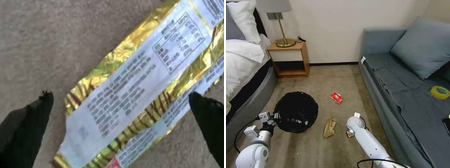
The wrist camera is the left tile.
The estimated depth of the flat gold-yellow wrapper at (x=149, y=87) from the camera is 14 centimeters.
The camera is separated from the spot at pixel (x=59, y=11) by 15 centimeters.
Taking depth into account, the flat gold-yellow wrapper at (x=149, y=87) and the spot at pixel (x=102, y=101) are 4 centimeters apart.
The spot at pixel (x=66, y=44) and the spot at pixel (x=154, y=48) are 8 centimeters apart.
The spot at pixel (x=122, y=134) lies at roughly 14 centimeters from the camera.
